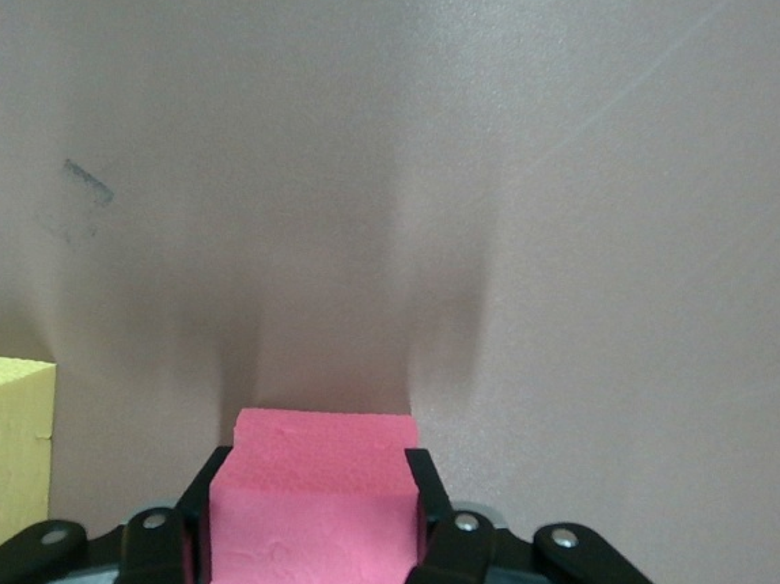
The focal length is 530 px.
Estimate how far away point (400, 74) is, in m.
0.172
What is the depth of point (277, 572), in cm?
12.3
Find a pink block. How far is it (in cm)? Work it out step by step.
Pixel: (313, 505)
Endpoints: (211, 512), (416, 512)
Apparent size = 416 - 211 = 205 px
Physical size ~ 4.8 cm
Depth = focal length * physical size / apparent size = 530 * 4.8 / 205 = 12.4 cm
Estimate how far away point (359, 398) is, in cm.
18.2
